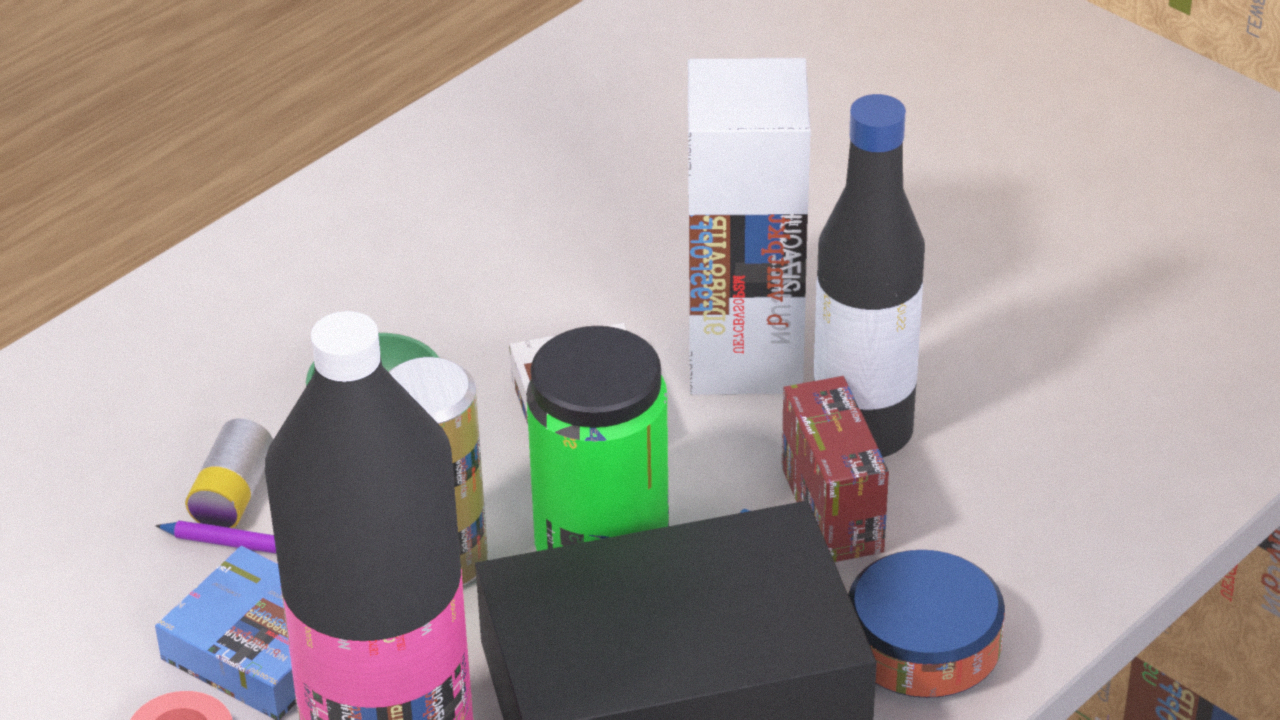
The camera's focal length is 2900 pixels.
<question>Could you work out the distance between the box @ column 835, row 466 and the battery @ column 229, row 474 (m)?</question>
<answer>0.35</answer>
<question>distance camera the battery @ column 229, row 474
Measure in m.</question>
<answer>1.65</answer>
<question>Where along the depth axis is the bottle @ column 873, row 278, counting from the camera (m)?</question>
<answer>1.60</answer>
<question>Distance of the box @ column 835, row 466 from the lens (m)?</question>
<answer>1.60</answer>
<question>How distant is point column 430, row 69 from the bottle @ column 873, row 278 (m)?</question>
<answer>1.78</answer>
